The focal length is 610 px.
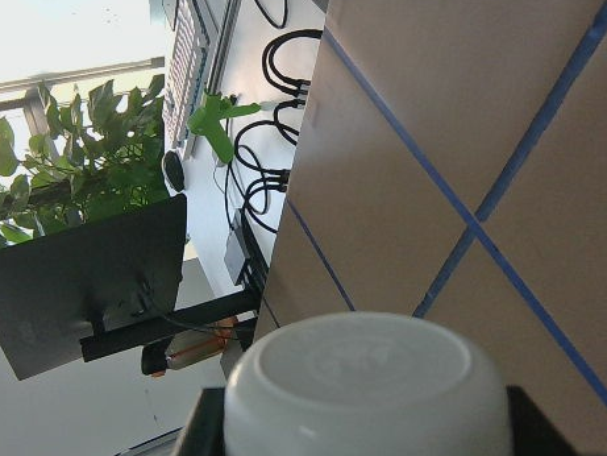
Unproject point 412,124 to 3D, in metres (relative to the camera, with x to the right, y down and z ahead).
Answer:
(0.086, -0.081, 0.475)

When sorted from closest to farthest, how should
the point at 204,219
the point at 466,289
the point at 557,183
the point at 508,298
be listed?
the point at 557,183, the point at 508,298, the point at 466,289, the point at 204,219

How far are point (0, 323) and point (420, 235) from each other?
74.8 cm

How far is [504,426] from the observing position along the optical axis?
0.120 meters

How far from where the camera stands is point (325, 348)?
0.133 meters

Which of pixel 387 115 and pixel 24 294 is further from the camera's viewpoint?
pixel 24 294

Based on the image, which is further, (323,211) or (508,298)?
(323,211)

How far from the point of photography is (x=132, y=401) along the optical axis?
2.388 metres

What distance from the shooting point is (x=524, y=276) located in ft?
1.350

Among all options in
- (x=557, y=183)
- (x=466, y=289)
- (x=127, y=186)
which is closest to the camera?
(x=557, y=183)

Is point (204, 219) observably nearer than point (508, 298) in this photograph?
No

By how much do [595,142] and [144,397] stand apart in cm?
232.1

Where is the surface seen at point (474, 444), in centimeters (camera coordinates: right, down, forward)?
(3.1, 3.9, 11.2)

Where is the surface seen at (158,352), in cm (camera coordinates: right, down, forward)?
(-30.4, 26.1, 130.9)

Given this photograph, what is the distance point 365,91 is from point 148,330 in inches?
28.06

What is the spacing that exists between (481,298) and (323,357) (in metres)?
0.355

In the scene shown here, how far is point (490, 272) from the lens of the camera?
0.441 meters

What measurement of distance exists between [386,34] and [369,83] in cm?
5.2

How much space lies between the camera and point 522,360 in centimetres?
43.8

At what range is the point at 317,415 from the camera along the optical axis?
109 millimetres

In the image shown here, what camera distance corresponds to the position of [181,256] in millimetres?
1056

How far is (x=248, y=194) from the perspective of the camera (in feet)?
2.762

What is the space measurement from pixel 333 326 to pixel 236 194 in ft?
3.323
